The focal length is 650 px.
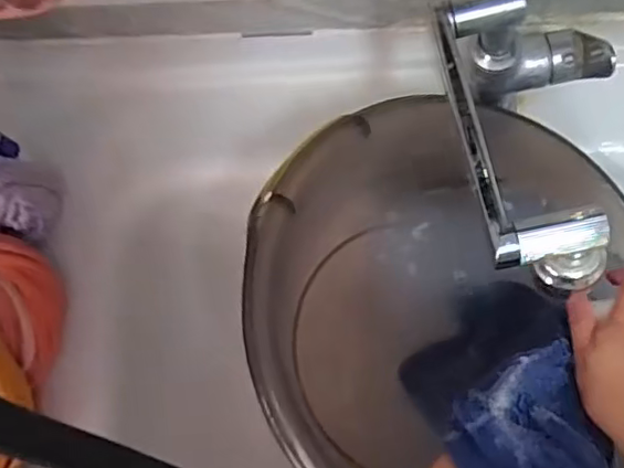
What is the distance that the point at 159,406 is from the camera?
611 millimetres

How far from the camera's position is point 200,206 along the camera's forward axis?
71.5 cm

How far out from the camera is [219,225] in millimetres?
720

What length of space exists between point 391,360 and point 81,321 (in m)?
0.275

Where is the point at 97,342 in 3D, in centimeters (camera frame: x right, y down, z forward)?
(-18.4, 9.9, 60.8)

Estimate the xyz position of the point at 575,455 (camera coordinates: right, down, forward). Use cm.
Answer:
(17.3, 14.5, 39.1)

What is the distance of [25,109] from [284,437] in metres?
0.398

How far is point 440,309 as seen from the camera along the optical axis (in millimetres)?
592

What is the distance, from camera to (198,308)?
67.7 centimetres

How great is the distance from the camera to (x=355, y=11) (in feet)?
1.952

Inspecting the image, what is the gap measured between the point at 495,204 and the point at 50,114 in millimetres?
439

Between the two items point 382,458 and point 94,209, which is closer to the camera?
point 382,458

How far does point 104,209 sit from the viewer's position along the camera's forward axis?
664 millimetres

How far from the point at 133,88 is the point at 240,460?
374 millimetres

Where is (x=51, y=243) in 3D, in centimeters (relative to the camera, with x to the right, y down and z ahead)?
(-22.4, 1.3, 62.9)

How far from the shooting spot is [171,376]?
63.3cm

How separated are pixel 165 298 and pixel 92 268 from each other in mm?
70

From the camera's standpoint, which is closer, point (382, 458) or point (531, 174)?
point (382, 458)

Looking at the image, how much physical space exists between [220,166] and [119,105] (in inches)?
4.20

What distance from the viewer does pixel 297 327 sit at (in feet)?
1.899
